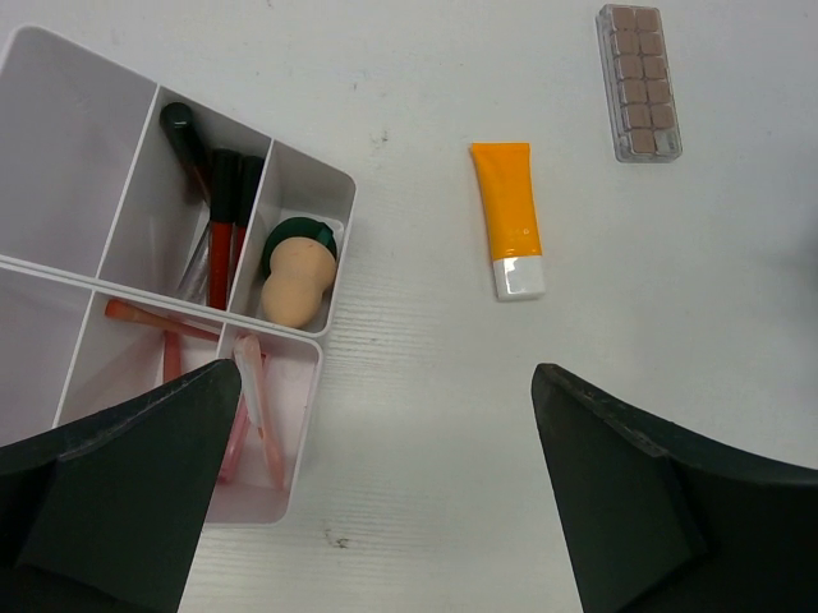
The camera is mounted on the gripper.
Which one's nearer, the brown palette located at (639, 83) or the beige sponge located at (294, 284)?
the beige sponge
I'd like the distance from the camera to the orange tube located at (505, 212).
approximately 34.7 centimeters
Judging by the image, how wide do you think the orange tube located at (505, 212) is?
approximately 3.5 centimeters
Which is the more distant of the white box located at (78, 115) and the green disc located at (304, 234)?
the green disc
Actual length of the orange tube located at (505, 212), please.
approximately 11.6 centimeters
